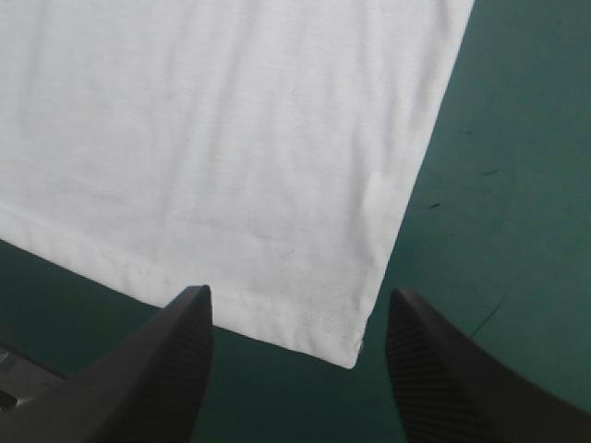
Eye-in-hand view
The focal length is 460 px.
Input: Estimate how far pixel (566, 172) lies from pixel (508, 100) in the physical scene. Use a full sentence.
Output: A straight line from pixel (508, 100) to pixel (566, 172) would be 1.8 in long.
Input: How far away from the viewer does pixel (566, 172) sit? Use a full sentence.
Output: Measured from the camera, pixel (566, 172) is 9.1 in away.
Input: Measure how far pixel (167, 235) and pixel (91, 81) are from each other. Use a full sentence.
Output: The direct distance between pixel (167, 235) and pixel (91, 81) works out to 3.8 in.
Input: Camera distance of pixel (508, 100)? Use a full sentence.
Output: From where the picture was taken, pixel (508, 100) is about 9.2 in away.
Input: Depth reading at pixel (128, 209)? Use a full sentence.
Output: By my estimate, pixel (128, 209) is 10.2 in from the camera.
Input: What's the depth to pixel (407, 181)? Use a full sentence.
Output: Measured from the camera, pixel (407, 181) is 9.4 in away.
